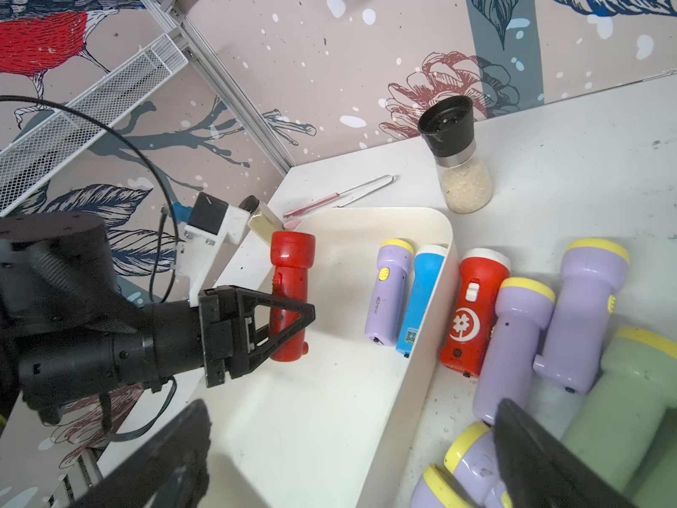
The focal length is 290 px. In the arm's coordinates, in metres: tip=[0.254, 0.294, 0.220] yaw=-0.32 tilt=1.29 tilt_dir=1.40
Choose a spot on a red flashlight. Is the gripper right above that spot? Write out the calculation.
Red flashlight: pixel (485, 265)
Spot straight below the gripper: (468, 492)
Offset right in the image ≈ 0.066 m
Offset up in the image ≈ 0.163 m
Image right, in the arm's axes = (cos(yaw), sin(yaw)) = (cos(-0.32), sin(-0.32)) = (0.949, -0.315)
Image up, in the arm's axes = (-sin(yaw), cos(yaw)) = (0.315, 0.949)
Move = offset right · image right + offset up · image up = 0.066 · (0.949, -0.315) + 0.163 · (0.315, 0.949) = (0.114, 0.134) m
Target = tip + move = (0.254, 0.294) + (0.114, 0.134) = (0.368, 0.428) m
Length of the move = √(0.114² + 0.134²) = 0.176 m
Lined up (within 0.02 m)? 0.176 ≥ 0.02, so no
